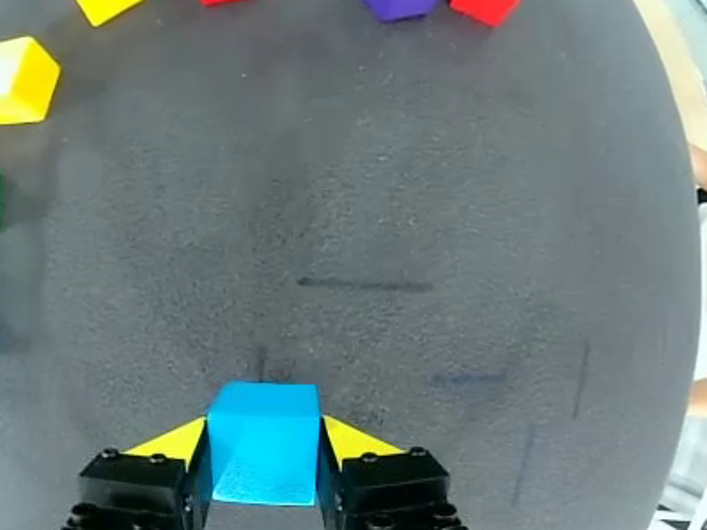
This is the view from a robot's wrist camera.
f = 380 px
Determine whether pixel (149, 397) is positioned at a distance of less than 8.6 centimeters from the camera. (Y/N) N
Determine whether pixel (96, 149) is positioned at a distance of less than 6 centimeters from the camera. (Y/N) N
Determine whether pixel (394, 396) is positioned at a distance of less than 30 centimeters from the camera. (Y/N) Y
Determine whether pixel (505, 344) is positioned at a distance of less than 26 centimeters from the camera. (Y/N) Y
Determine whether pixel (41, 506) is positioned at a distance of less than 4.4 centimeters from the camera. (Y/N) N
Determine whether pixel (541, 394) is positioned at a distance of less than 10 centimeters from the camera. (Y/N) N
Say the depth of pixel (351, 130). Roughly 14 centimeters from the viewpoint.
